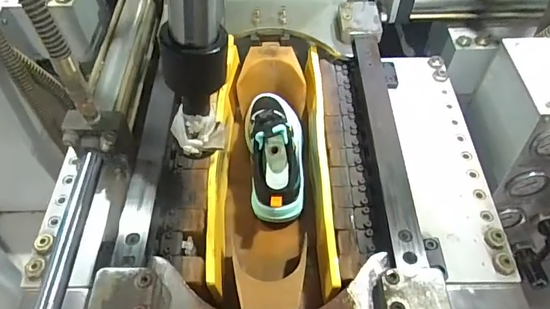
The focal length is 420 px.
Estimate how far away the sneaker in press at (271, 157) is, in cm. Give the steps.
Edges: (273, 93), (276, 222)
True size ≈ 18.5 cm
Apparent size = √((276 − 273)² + (222 − 93)²) = 129 px
Distance = focal length × true size / apparent size = 420 × 18.5 / 129 = 60.2 cm
